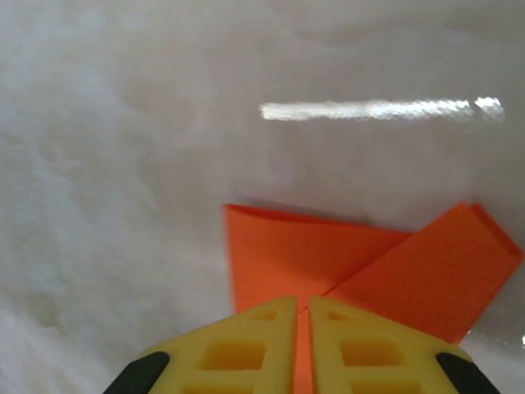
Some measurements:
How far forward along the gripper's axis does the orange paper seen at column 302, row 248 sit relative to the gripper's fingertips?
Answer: around 14 millimeters
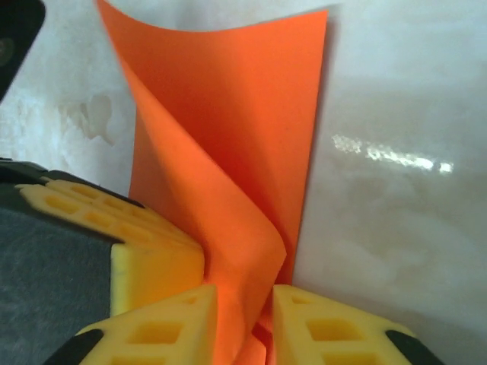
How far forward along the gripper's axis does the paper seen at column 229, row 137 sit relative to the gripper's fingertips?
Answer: around 30 millimeters
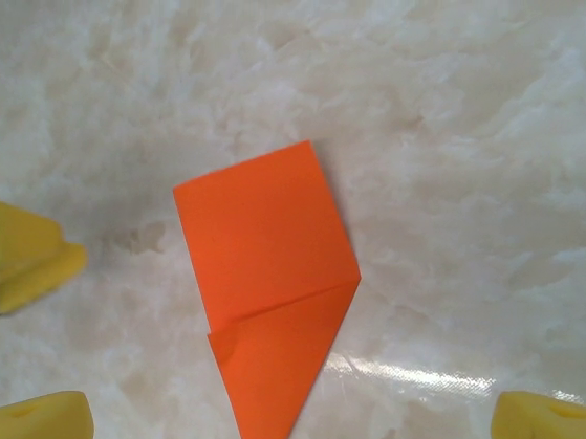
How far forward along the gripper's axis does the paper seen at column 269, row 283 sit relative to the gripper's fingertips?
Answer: around 143 millimeters
